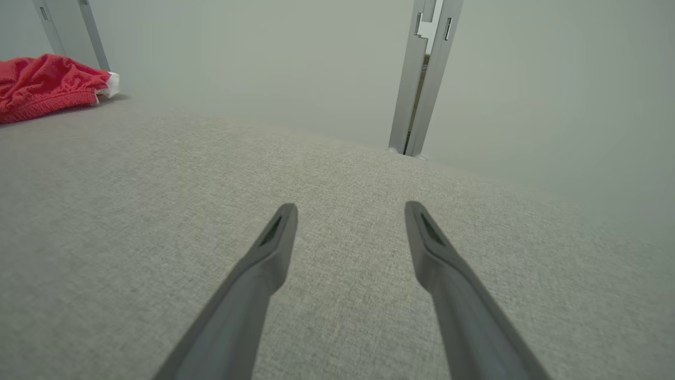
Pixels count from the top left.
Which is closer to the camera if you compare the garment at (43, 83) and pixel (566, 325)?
pixel (566, 325)
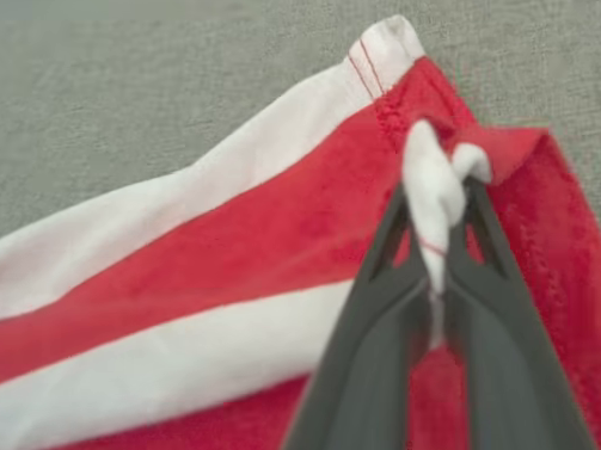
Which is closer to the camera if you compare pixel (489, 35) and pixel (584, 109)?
pixel (584, 109)
